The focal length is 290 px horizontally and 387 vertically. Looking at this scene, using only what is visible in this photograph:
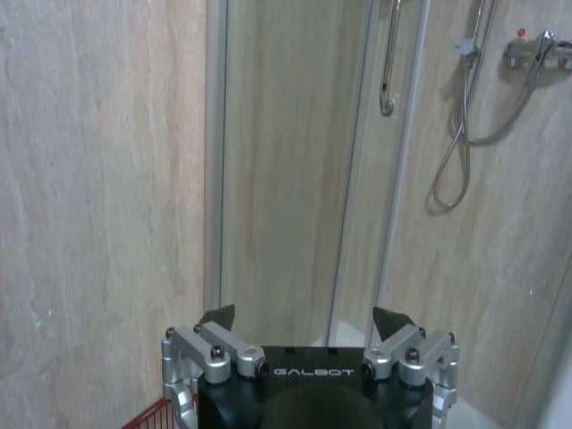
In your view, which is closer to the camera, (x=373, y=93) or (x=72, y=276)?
(x=72, y=276)

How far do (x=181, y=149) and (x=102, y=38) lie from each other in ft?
0.654

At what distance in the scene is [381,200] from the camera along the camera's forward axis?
1.182 m

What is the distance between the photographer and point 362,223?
1.237 metres

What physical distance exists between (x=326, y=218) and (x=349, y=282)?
12.43 inches

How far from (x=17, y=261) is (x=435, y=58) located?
1203 millimetres

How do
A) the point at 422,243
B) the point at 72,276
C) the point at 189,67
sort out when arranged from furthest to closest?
the point at 422,243, the point at 189,67, the point at 72,276

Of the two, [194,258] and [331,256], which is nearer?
[194,258]

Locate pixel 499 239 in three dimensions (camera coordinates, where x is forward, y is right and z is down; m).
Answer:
(0.967, 0.700, 0.052)

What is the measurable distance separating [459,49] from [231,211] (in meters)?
0.819

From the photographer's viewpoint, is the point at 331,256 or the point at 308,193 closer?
the point at 308,193

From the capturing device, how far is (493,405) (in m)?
1.016

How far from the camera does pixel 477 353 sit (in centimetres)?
103.2

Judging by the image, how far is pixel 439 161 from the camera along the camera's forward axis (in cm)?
105.0

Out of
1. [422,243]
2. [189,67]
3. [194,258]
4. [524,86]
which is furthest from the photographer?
[422,243]

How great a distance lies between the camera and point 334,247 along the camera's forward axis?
1.199m

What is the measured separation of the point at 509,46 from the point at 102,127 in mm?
1128

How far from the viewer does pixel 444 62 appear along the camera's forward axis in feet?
3.313

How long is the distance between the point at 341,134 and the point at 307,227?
294 mm

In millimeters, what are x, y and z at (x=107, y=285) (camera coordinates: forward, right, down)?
(578, -362, 101)

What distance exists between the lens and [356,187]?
123.4 centimetres

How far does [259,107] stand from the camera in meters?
0.705

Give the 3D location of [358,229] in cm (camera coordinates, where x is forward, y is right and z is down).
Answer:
(125.1, 29.7, 3.6)
